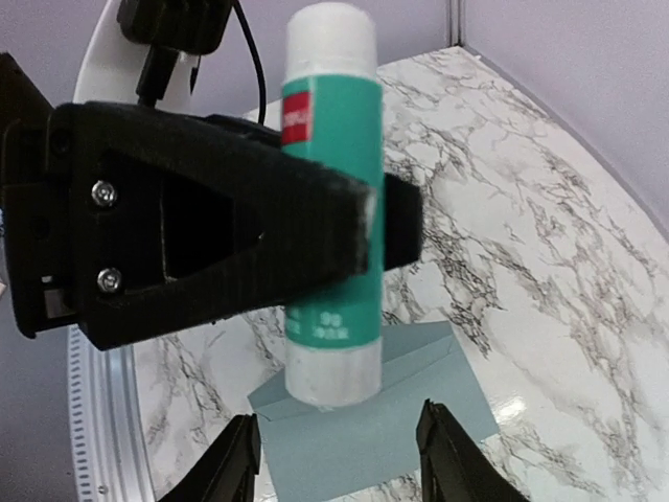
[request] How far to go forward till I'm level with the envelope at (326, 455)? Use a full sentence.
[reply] The along-axis distance from the fingertips to the envelope at (326, 455) works out to 0.125 meters.
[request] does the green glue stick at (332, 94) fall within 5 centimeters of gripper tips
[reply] No.
